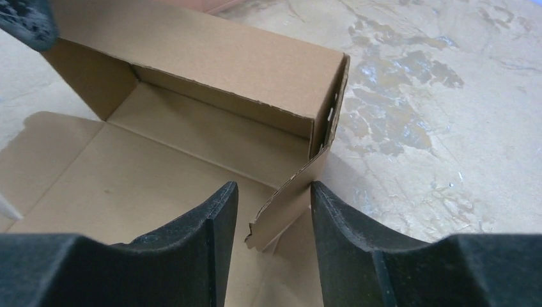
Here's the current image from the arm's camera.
Query: closest to cam between the box at 211,63 and the spot at pixel 374,203?
Result: The box at 211,63.
Query: What's the distance to the spot at pixel 457,139 from the camera position?
Result: About 0.233m.
Query: The spot at pixel 19,157 from the box at 211,63, distance?
Result: About 0.192m.
